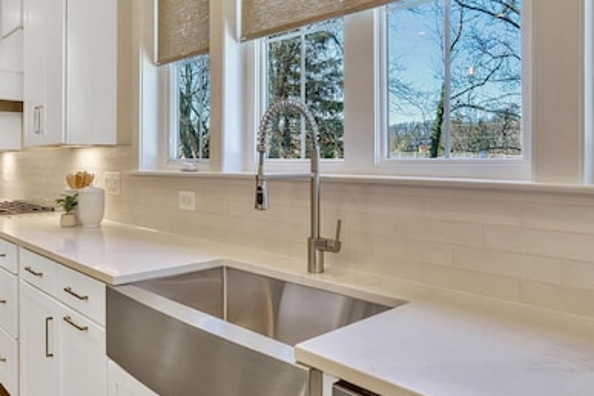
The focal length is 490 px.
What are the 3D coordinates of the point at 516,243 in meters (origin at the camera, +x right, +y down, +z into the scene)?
(0.52, 0.11, 1.30)

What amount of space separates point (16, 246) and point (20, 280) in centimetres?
16

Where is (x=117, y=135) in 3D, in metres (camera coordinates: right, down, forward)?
(-1.03, -0.35, 2.68)

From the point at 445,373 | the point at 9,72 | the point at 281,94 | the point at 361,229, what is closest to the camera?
the point at 445,373

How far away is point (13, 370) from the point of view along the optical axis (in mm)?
2183

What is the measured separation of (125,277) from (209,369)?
501mm

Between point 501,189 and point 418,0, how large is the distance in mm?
691

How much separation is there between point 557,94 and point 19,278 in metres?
2.15

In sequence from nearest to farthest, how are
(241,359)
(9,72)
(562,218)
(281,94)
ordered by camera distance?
(241,359)
(562,218)
(281,94)
(9,72)

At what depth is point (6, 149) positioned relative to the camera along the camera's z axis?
3.73m

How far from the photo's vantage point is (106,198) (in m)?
2.76

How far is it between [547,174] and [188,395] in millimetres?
1001

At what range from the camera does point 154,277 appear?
1.55 m

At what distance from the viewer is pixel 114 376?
145 cm

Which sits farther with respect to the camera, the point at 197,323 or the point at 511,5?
the point at 511,5

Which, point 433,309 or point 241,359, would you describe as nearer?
point 241,359

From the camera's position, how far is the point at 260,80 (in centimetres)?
210

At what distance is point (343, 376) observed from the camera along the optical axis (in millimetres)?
875

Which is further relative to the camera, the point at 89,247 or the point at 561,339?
the point at 89,247

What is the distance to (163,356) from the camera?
4.04 feet

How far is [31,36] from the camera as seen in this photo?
2914mm

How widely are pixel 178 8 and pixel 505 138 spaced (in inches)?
65.2

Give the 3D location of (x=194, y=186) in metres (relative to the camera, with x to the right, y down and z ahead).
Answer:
(-0.47, -0.05, 2.19)
